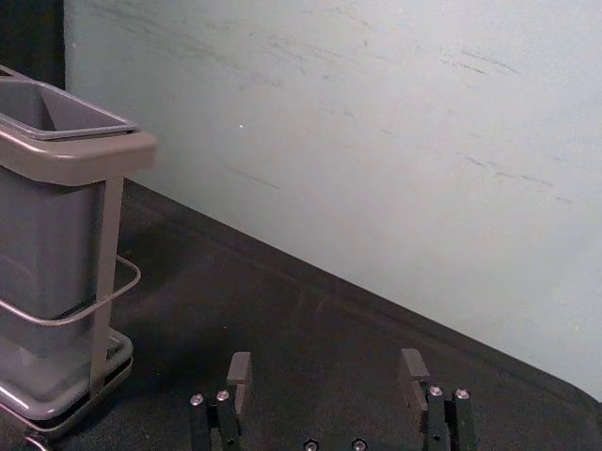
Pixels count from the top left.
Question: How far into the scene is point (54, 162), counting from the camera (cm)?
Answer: 12.9 cm

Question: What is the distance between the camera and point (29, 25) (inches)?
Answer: 28.5 in

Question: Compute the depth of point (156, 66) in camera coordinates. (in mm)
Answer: 726 mm

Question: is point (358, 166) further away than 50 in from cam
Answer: No

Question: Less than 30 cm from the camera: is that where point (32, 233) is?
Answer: Yes

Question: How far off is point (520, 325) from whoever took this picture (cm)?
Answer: 69.6 cm

